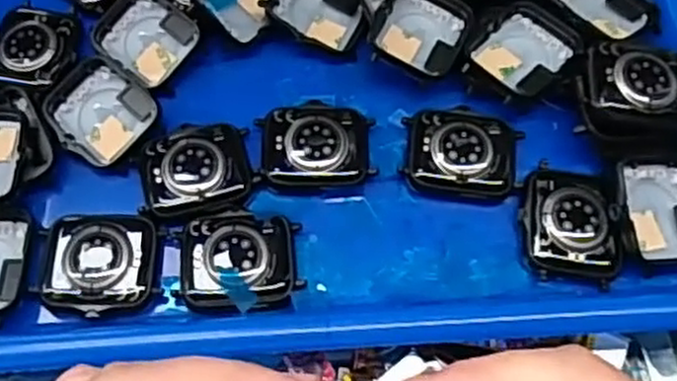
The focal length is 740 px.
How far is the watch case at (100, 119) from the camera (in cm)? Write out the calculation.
Edges: (133, 76), (63, 148)
Real size ≈ 4.1 cm
Apparent size = √((133 − 63)² + (148 − 76)²) = 100 px
Depth = focal length × real size ÷ apparent size = 740 × 4.1 ÷ 100 = 30.3 cm
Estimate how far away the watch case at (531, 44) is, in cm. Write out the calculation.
Edges: (479, 21), (563, 77)
Real size ≈ 4.2 cm
Apparent size = √((563 − 479)² + (77 − 21)²) = 101 px
Depth = focal length × real size ÷ apparent size = 740 × 4.2 ÷ 101 = 30.8 cm
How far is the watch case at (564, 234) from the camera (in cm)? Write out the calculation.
Edges: (571, 173), (571, 278)
Real size ≈ 4.0 cm
Apparent size = 278 − 173 = 105 px
Depth = focal length × real size ÷ apparent size = 740 × 4.0 ÷ 105 = 28.2 cm
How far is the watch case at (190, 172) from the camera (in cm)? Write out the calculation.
Edges: (139, 172), (252, 172)
Real size ≈ 4.5 cm
Apparent size = 252 − 139 = 113 px
Depth = focal length × real size ÷ apparent size = 740 × 4.5 ÷ 113 = 29.5 cm
